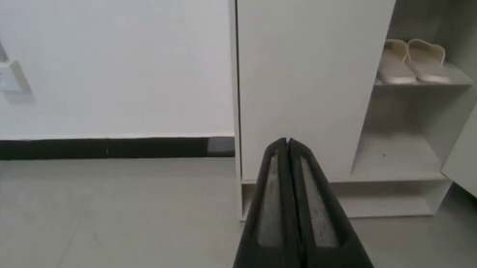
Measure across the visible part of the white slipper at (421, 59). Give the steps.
Actual size ≈ 6.4 cm
Edges: (407, 59), (443, 61)
Size in the image = √((443 − 407)² + (61 − 59)²) = 36 px
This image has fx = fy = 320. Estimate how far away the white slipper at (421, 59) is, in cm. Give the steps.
Depth = focal length × actual size ÷ size in the image = 320 × 6.4 ÷ 36 = 56.9 cm
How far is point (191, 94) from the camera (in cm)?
71.9
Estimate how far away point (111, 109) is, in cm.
73.1
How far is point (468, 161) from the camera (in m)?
0.566
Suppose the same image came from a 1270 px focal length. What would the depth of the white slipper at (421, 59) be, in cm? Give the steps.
Depth = focal length × actual size ÷ size in the image = 1270 × 6.4 ÷ 36 = 225.8 cm
